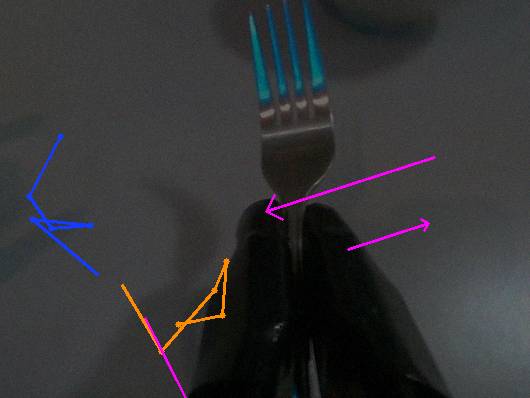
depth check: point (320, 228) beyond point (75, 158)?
no
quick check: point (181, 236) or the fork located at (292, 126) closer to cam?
the fork located at (292, 126)
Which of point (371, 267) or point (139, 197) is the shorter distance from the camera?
point (371, 267)
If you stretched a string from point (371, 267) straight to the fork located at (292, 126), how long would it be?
~60 mm
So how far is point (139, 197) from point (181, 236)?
~34 mm
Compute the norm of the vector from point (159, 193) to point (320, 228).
~120 mm
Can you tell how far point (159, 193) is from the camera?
~177 mm
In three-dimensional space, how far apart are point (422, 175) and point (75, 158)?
~193 mm
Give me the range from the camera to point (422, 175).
~178 mm
